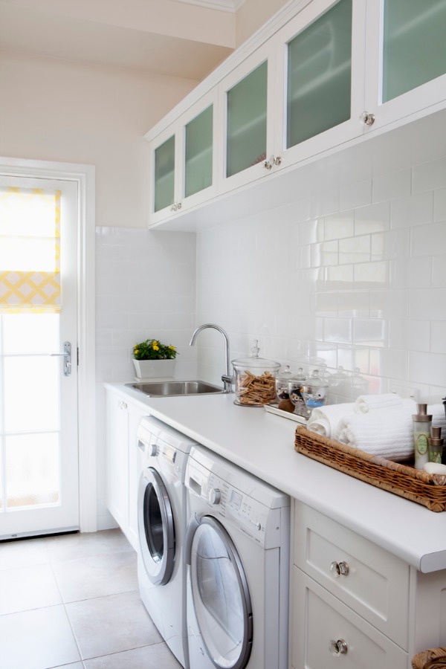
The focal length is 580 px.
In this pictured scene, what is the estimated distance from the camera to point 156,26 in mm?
2941

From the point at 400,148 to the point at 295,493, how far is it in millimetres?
1028

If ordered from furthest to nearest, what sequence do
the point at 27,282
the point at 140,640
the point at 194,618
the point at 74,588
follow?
1. the point at 27,282
2. the point at 74,588
3. the point at 140,640
4. the point at 194,618

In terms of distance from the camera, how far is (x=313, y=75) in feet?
5.99

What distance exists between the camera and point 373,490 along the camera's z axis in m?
1.37

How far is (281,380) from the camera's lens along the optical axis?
2.44 metres

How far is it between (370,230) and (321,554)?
121 centimetres

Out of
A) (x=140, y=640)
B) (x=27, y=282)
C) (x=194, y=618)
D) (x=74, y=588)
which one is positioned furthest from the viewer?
(x=27, y=282)

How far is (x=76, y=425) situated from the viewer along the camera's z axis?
349 centimetres

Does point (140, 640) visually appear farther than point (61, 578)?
No

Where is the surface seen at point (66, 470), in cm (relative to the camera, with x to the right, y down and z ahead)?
(-94, 81, 347)

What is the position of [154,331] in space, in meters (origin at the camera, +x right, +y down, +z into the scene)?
(-0.42, -0.02, 3.61)

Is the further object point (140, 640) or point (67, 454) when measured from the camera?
point (67, 454)

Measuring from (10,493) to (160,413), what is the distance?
1.49 meters

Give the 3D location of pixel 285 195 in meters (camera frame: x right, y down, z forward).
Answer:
(0.27, -0.59, 2.46)

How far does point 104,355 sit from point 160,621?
1594 millimetres

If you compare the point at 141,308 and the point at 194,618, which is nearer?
the point at 194,618

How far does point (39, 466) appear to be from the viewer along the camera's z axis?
342 centimetres

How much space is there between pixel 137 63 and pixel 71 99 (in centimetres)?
43

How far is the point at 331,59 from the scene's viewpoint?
1725mm

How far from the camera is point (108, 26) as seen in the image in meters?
2.90

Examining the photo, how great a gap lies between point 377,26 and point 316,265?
1071 millimetres

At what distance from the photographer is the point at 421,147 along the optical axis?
1.67 meters
